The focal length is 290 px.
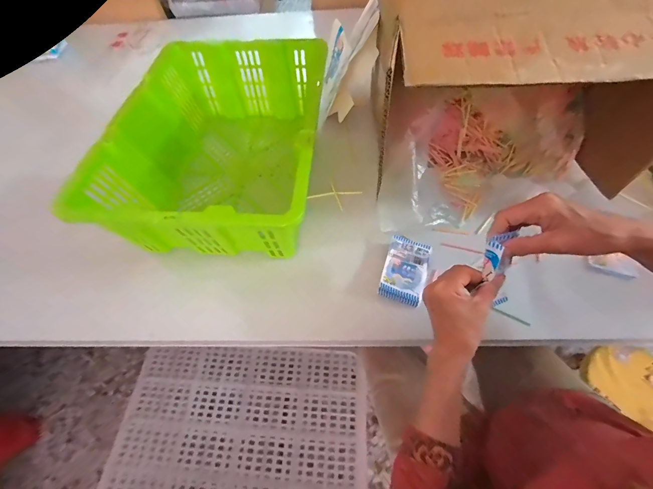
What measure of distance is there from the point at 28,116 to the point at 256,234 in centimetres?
120.7

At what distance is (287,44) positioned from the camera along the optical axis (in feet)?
1.99

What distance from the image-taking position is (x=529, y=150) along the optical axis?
53.6cm

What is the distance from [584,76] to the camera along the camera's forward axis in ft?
1.13

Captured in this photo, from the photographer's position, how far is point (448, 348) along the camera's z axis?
0.33 meters

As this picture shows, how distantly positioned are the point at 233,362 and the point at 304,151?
59.4 cm

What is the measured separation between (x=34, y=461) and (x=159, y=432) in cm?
59.3

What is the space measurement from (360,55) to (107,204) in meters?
0.54

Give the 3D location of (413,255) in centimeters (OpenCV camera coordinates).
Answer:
(14.7, 1.8, 48.9)

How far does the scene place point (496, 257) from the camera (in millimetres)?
323

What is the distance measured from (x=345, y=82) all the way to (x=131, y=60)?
0.81m

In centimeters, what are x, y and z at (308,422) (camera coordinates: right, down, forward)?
(-4.2, 42.0, 67.9)

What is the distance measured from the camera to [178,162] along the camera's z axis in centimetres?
63.0

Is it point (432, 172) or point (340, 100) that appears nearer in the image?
point (432, 172)

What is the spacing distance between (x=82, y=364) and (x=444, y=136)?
1.39m

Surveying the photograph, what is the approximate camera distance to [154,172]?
55.8cm

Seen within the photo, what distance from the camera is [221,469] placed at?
2.080ft

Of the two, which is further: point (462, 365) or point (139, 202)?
point (139, 202)

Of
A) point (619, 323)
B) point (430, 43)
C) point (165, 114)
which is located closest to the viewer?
point (430, 43)

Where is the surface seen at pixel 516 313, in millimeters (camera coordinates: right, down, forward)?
(294, 107, 443)

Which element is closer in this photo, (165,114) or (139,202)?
(139,202)

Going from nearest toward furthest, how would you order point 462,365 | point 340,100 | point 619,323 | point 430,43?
point 462,365, point 430,43, point 619,323, point 340,100

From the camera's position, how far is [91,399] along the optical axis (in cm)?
98.9
